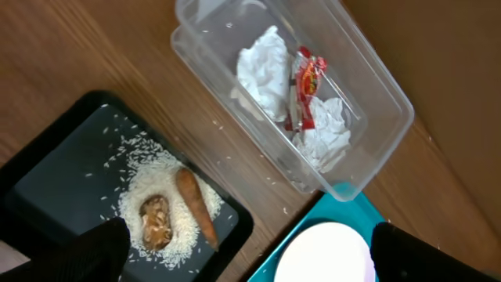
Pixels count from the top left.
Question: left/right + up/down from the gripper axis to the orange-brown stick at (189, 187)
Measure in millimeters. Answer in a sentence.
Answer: The gripper should go 80 millimetres to the left and 125 millimetres down.

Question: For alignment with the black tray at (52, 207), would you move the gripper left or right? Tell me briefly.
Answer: Left, that's it.

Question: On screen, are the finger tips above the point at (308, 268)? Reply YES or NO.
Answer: YES.

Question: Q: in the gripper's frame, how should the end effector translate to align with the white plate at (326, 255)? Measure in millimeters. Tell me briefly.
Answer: Translate 122 millimetres to the right and 278 millimetres down.

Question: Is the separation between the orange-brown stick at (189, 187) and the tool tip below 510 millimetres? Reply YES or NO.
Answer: YES.

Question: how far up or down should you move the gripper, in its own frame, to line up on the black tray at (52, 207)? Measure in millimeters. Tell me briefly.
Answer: Go 131 millimetres down.

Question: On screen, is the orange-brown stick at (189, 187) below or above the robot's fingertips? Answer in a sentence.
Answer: In the picture, the orange-brown stick at (189, 187) is above the robot's fingertips.

